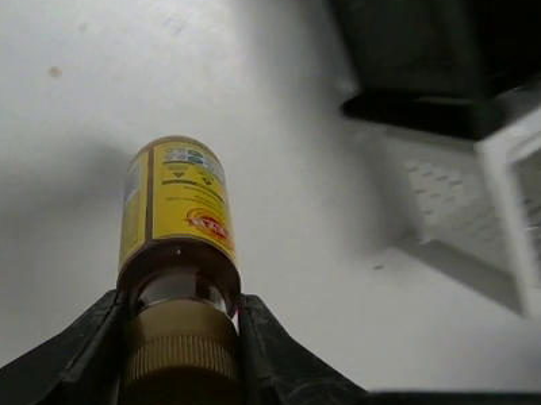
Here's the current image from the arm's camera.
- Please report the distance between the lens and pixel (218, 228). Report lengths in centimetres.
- 17.1 cm
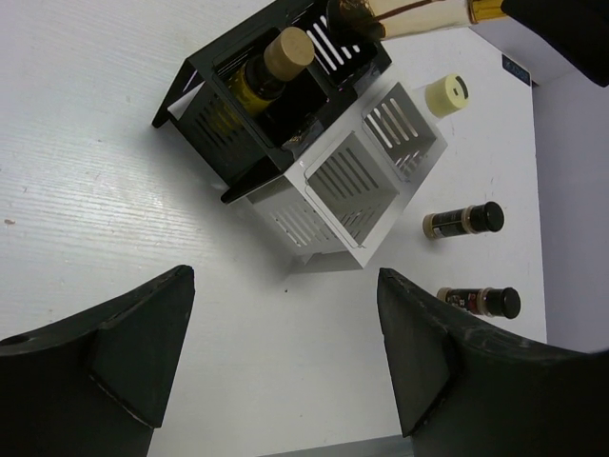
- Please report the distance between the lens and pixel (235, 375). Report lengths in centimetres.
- 38.4 cm
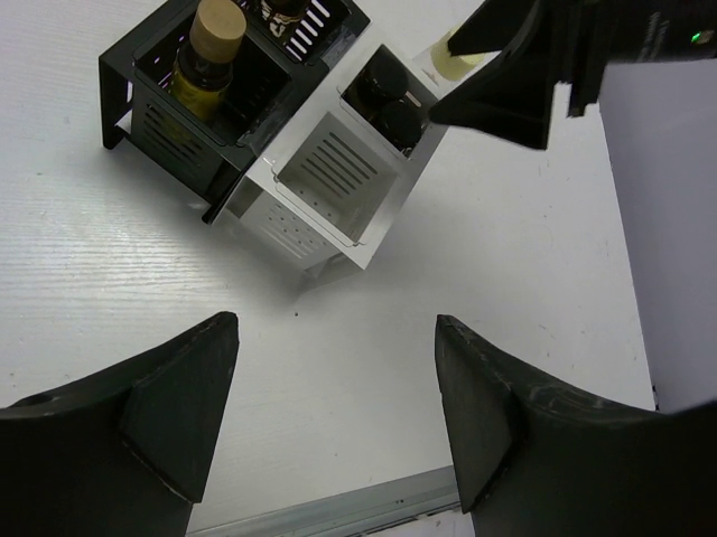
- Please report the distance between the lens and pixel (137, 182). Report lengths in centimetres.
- 38.1 cm
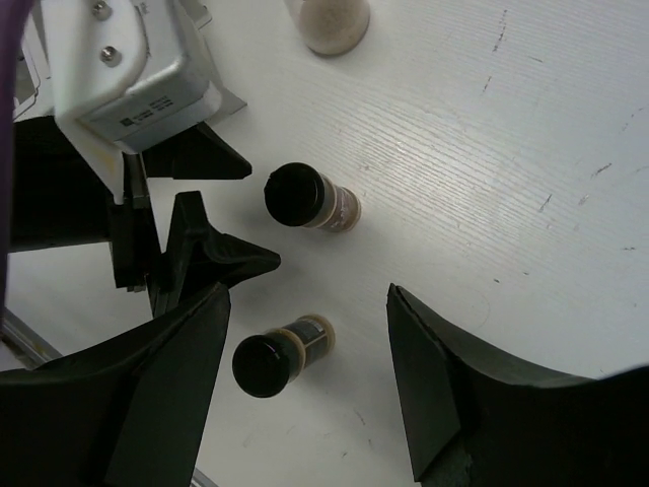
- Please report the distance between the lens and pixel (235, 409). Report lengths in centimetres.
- 37.9 cm
